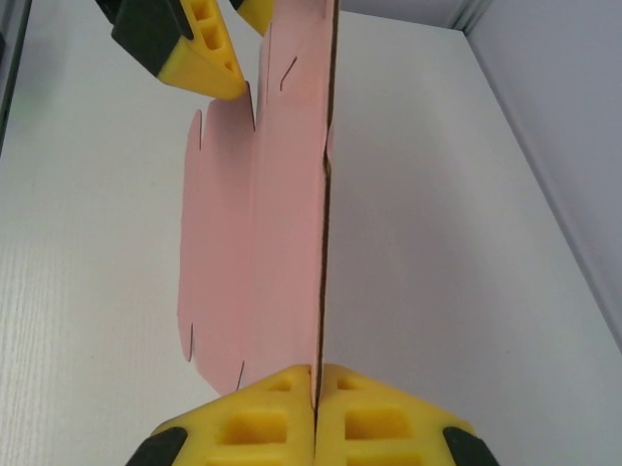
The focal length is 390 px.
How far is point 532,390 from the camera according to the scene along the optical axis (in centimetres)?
42.9

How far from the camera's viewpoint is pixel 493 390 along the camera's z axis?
418 millimetres

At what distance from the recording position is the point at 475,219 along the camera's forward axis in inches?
20.72

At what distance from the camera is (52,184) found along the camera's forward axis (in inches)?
15.53

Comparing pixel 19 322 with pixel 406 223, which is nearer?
pixel 19 322

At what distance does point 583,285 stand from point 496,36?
18.94 inches

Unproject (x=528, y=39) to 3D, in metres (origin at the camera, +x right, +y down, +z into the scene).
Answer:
(0.367, -0.327, 0.658)

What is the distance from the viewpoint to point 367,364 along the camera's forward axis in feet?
1.299

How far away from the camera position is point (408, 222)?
495mm

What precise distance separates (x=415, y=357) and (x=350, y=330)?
0.248 ft

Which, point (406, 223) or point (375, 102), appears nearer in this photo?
point (406, 223)

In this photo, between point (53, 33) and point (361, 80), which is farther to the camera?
point (361, 80)

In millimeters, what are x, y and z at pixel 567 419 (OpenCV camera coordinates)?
(280, 203, 424)

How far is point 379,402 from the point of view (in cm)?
7.2

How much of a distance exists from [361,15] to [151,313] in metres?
0.607

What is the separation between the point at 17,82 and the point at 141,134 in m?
0.149

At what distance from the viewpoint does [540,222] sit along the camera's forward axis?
554 mm

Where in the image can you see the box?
[258,245]
